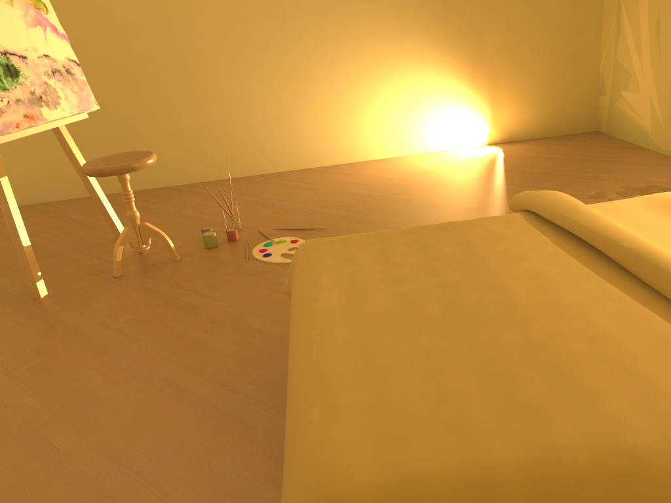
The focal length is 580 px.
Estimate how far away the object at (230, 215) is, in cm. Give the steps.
Edges: (236, 202), (241, 228)
Real size: about 15.1 cm
Size in pixels = sqrt((241 - 236)^2 + (228 - 202)^2) = 26 px
Distance from the camera = focal length * real size / size in pixels = 580 * 15.1 / 26 = 336.8 cm
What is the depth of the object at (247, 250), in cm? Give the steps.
Edges: (247, 240), (247, 262)
Real size: about 11.3 cm
Size in pixels = 262 - 240 = 22 px
Distance from the camera = focal length * real size / size in pixels = 580 * 11.3 / 22 = 297.9 cm
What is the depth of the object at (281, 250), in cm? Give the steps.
Edges: (252, 252), (305, 240)
Real size: about 27.5 cm
Size in pixels = sqrt((305 - 252)^2 + (252 - 240)^2) = 54 px
Distance from the camera = focal length * real size / size in pixels = 580 * 27.5 / 54 = 295.4 cm
